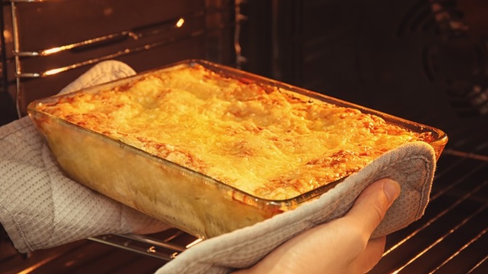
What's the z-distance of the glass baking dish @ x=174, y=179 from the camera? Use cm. Approx. 91.7 cm.
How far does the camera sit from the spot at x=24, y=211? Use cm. Approx. 99.9 cm.
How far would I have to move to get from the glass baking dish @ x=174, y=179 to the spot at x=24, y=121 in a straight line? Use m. Approx. 0.213 m.
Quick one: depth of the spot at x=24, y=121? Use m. Approx. 1.056 m.
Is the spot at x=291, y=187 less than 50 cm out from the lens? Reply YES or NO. NO.
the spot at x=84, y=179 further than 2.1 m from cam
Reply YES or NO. NO.
